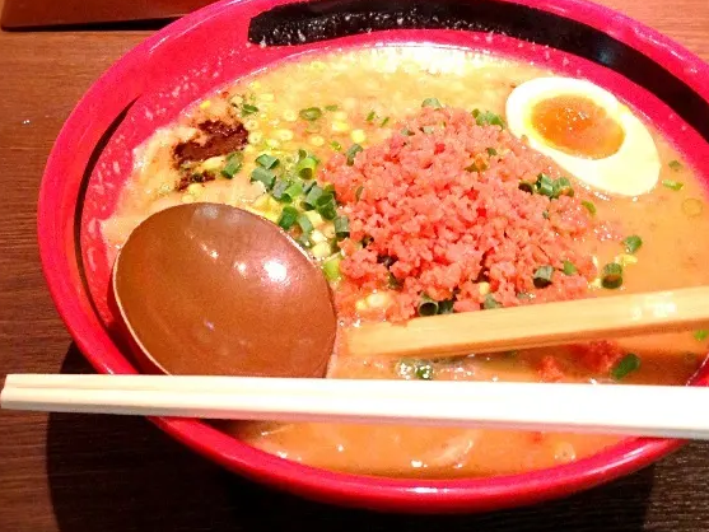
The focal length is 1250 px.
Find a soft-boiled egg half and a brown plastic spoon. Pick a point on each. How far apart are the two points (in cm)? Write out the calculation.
Soft-boiled egg half: at (586, 134), depth ≈ 38.2 cm
Brown plastic spoon: at (222, 295), depth ≈ 31.8 cm
Offset across the image ≈ 11.3 cm
Depth offset = 38.2 − 31.8 = 6.4 cm
Distance = √(offset across the image² + depth offset²) = √(11.3² + 6.4²) = 13.0 cm
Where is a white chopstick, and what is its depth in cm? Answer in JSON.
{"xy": [511, 405], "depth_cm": 27.1}
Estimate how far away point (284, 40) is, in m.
0.402
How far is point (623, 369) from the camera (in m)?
0.325
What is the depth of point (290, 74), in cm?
40.3
